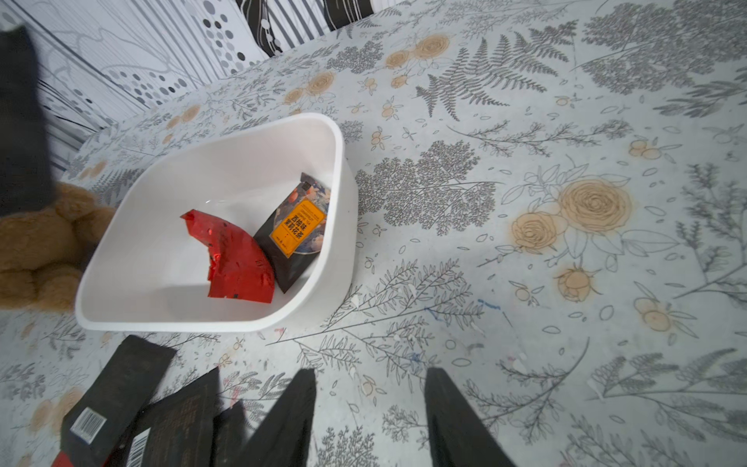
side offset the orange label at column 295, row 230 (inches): 2.8 to the left
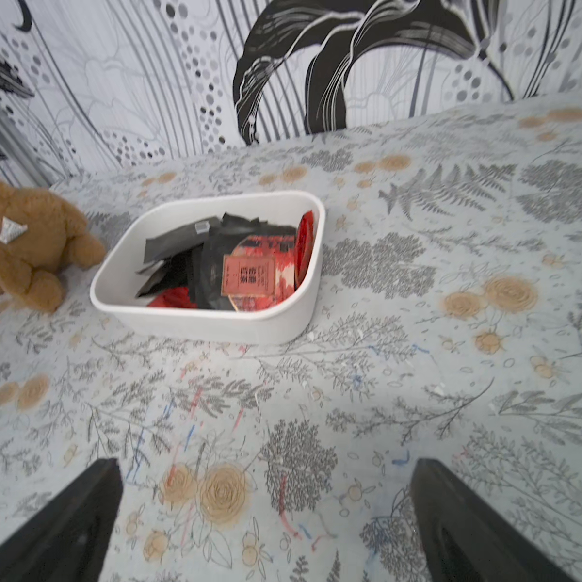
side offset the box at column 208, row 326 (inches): 2.2 to the left
